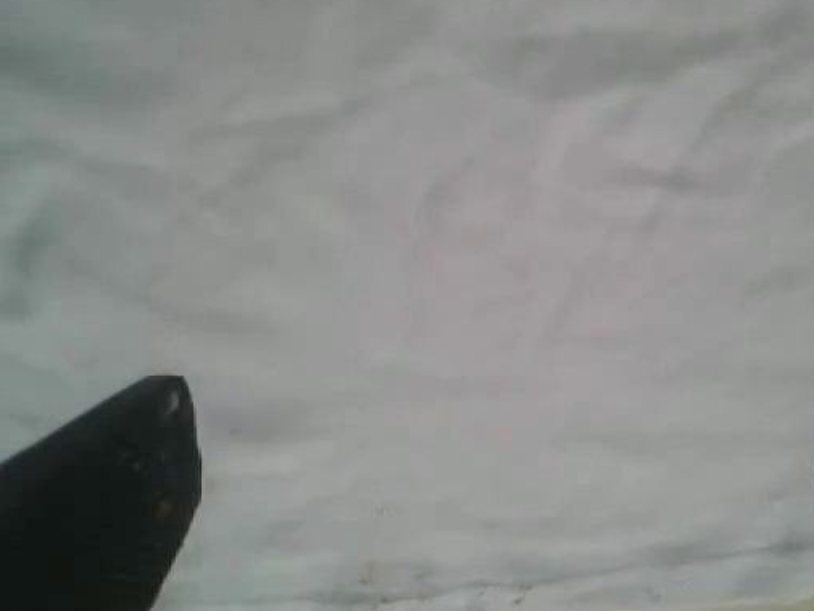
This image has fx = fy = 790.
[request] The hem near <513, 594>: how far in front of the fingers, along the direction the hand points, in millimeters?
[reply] 85
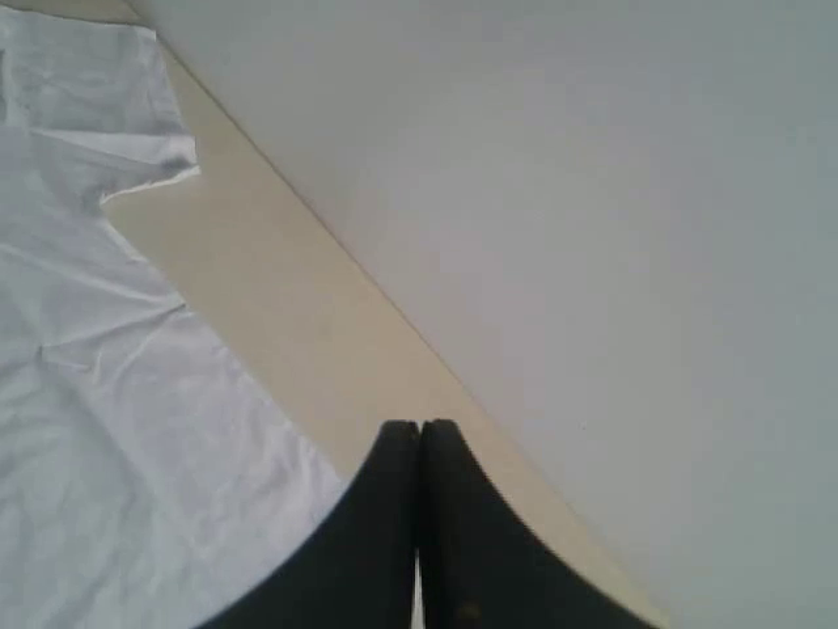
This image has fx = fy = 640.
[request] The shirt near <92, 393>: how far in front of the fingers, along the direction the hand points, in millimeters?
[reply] 284
